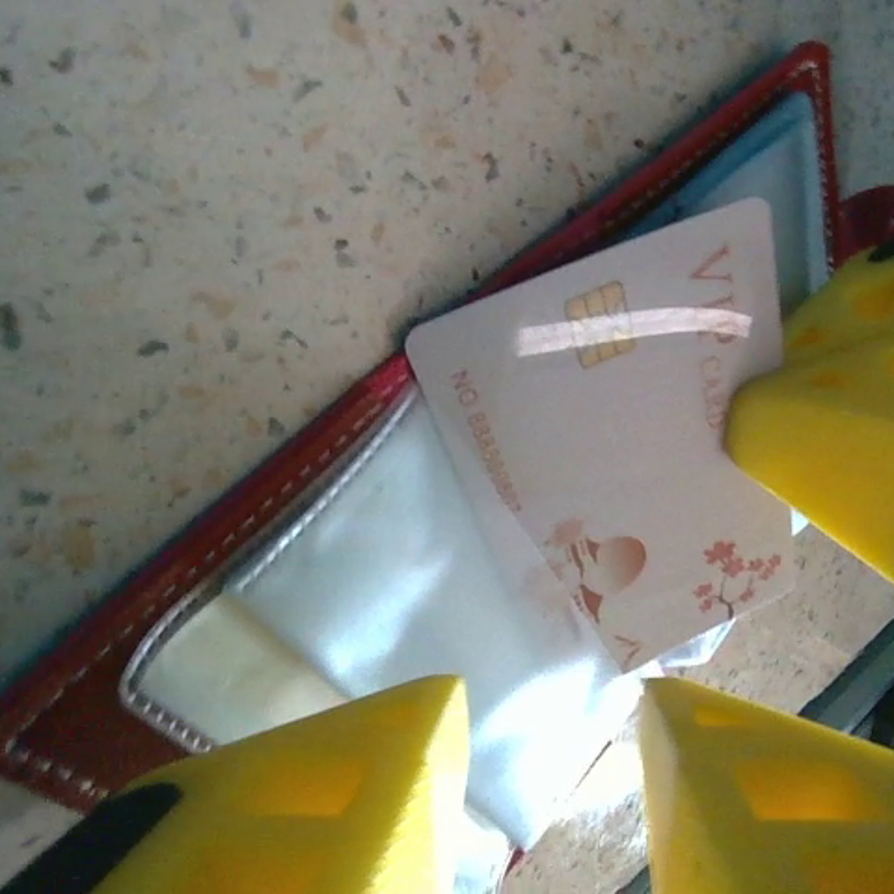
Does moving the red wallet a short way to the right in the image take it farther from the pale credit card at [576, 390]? No.
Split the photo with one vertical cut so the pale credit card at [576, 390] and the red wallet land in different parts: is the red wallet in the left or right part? Left.
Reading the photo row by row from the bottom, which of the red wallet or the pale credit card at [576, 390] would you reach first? The red wallet.
